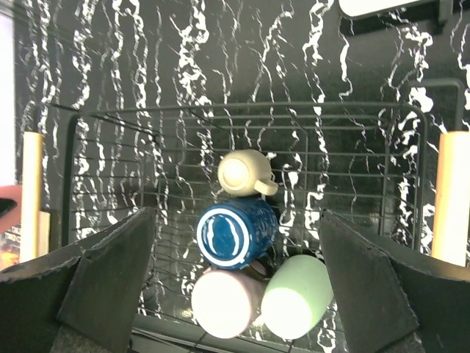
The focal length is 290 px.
Is it the dark blue cup at (237, 228) or the pink cup at (225, 297) that is farther from the gripper's fingertips? The pink cup
To avoid a collision with the beige cup at (244, 174), should the gripper sidestep left or right? Left
To get the beige cup at (244, 174) onto the pink cup at (225, 297), is the required image direction down or up? Down
fingertips short of the beige cup at (244, 174) after moving the gripper 7 cm forward? True or false? True
